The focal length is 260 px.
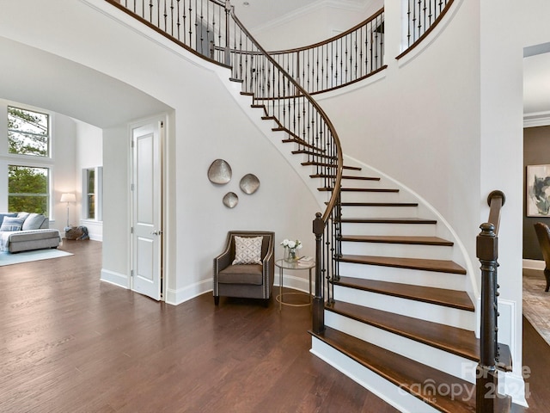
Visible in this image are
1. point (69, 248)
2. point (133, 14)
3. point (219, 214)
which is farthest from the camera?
point (69, 248)

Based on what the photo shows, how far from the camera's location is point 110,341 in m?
2.43

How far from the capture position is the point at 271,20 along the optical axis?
646cm

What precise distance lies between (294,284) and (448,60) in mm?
3278

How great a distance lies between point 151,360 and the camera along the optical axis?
7.01ft

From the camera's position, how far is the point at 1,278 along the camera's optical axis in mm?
4273

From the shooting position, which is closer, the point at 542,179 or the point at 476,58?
the point at 476,58

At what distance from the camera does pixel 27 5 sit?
2.05m

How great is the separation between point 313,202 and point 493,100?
2.26 meters

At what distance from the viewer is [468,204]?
7.02ft

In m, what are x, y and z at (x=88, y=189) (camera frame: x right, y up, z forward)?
(-6.39, 0.58, 8.87)

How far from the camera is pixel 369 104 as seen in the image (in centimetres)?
426

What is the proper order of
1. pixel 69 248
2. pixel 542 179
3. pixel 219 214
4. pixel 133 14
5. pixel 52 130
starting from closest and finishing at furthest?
pixel 133 14 → pixel 219 214 → pixel 542 179 → pixel 69 248 → pixel 52 130

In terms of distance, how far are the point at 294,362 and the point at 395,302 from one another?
0.97 m

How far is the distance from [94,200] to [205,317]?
7.98 metres

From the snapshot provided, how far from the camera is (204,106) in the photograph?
354 centimetres

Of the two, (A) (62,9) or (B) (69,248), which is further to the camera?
(B) (69,248)

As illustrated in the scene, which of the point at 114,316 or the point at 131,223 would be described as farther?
the point at 131,223

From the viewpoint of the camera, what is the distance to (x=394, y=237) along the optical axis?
288cm

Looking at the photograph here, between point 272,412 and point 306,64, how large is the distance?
6.17 m

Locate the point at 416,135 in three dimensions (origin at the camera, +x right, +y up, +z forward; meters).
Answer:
(1.86, 0.93, 3.39)

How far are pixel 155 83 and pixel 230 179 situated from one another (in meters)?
1.50

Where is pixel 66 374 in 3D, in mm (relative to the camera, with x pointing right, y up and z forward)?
(-1584, -1277, 1962)
